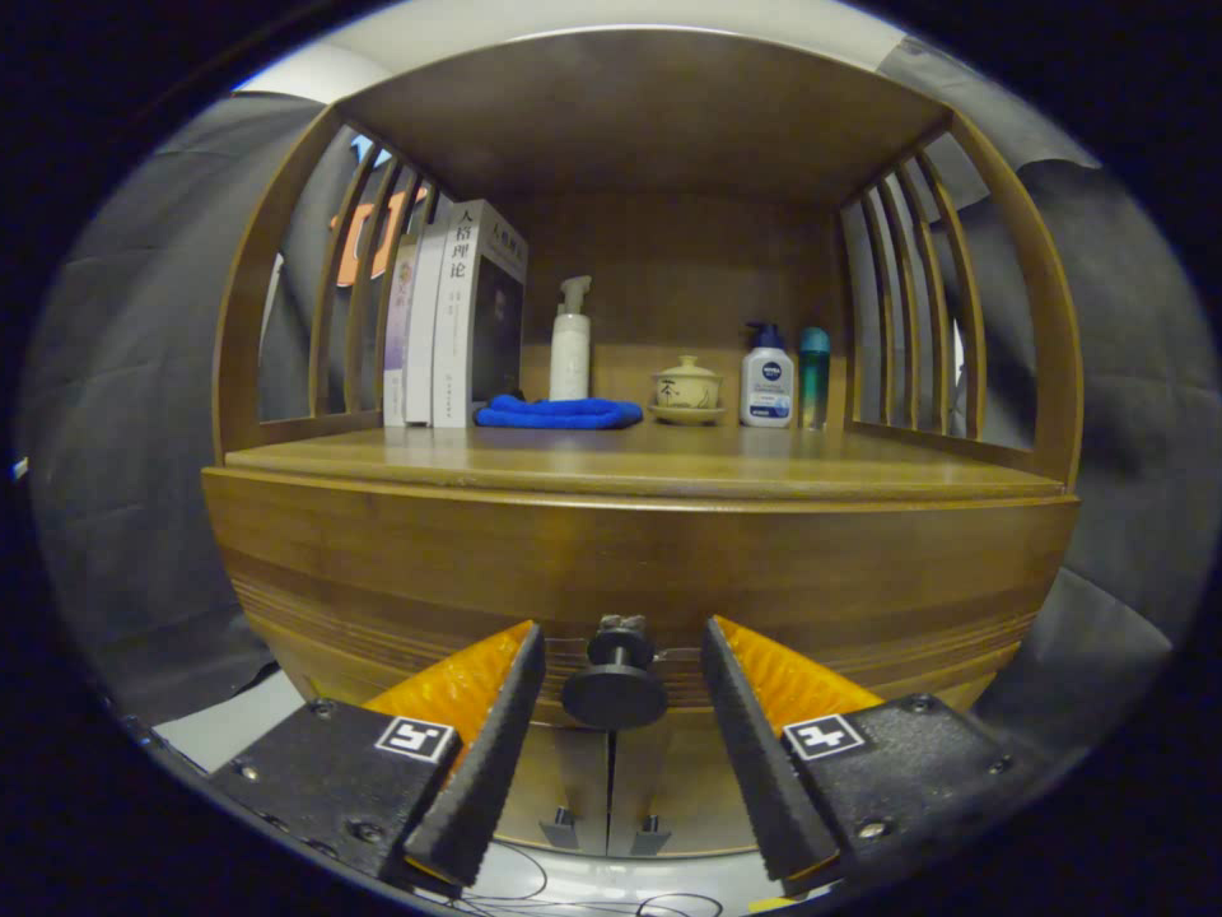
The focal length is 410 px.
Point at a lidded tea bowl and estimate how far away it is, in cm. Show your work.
Pixel: (688, 386)
Edges: (654, 390), (719, 390)
Apparent size = 719 - 654 = 65 px
Actual size ≈ 6.8 cm
Depth = focal length * actual size / apparent size = 410 * 6.8 / 65 = 42.9 cm
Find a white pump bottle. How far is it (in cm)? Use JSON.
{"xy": [570, 341], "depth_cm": 43.4}
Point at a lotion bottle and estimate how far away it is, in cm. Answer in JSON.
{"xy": [768, 380], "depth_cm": 44.3}
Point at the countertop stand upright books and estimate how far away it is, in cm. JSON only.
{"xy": [457, 317], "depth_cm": 32.7}
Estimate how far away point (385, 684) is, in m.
0.164
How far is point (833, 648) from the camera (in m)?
0.150
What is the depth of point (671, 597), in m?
0.147
